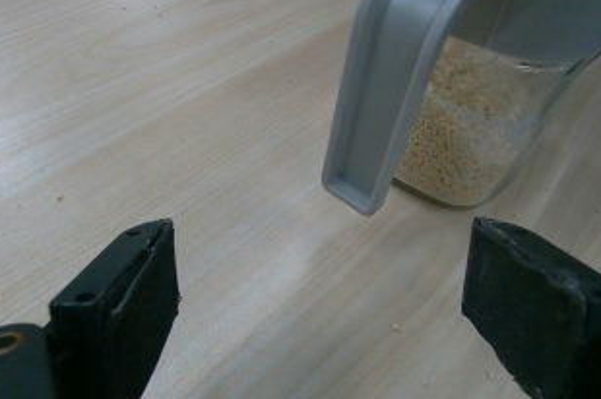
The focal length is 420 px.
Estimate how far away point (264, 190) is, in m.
0.174
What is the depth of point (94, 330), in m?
0.063
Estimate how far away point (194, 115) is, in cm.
20.1
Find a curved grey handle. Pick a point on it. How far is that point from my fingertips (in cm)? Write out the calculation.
Where the fingertips would meet: pixel (324, 241), depth ≈ 11.4 cm
Curved grey handle: pixel (410, 8), depth ≈ 9.9 cm
Forward = object depth - fingertip depth = 9.9 - 11.4 = -1.5 cm
Right of the fingertips ≈ 1.9 cm
Down from the fingertips ≈ -5.6 cm
Distance = √(forward² + right² + down²) = √((-1.5)² + 1.9² + (-5.6)²) = 6.1 cm
